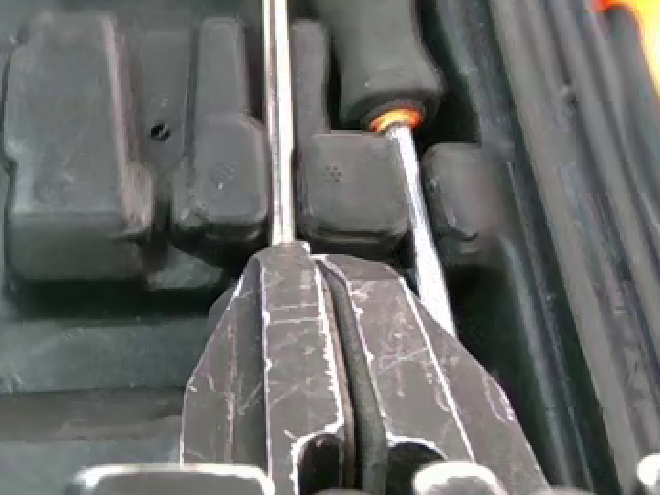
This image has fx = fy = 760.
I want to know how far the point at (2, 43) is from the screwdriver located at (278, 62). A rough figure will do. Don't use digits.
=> Two inches.
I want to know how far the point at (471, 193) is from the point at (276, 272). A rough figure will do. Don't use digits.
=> Two inches.
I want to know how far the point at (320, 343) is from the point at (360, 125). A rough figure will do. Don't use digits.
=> Three inches.
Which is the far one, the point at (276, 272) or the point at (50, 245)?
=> The point at (50, 245).
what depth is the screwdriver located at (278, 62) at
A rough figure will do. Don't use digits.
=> Five inches.
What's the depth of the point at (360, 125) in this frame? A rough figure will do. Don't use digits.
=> Five inches.
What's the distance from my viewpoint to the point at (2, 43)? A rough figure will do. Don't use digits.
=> Six inches.
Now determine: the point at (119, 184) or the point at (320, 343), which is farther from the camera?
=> The point at (119, 184).
